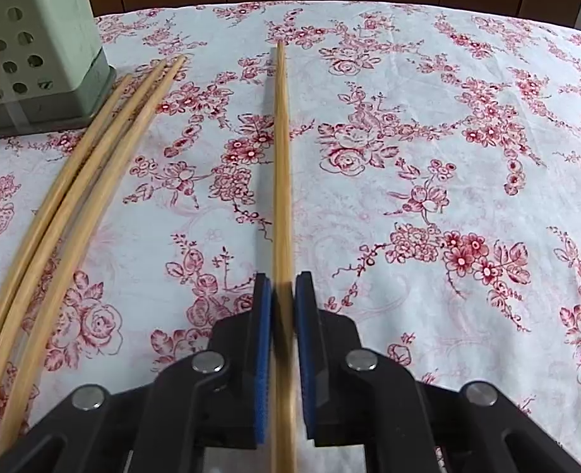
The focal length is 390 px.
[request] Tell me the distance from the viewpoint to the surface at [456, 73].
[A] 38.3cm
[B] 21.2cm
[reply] [B]
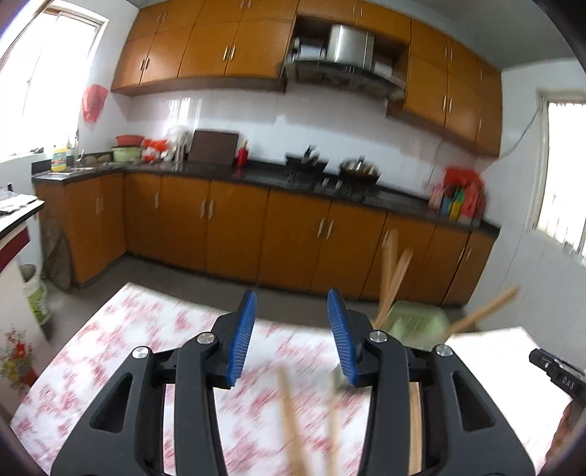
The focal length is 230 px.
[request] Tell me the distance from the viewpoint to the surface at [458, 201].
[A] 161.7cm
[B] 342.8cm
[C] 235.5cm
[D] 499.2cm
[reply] [A]
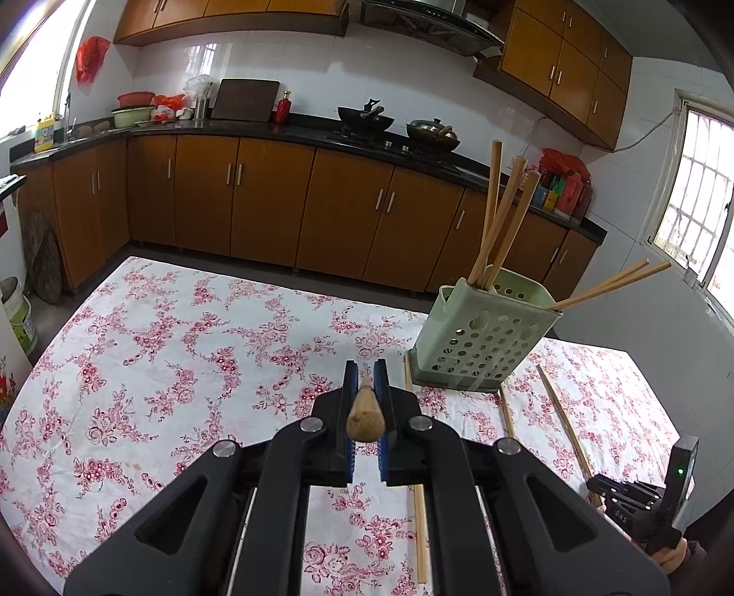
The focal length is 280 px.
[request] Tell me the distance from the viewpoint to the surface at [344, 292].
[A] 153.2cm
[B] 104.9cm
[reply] [A]
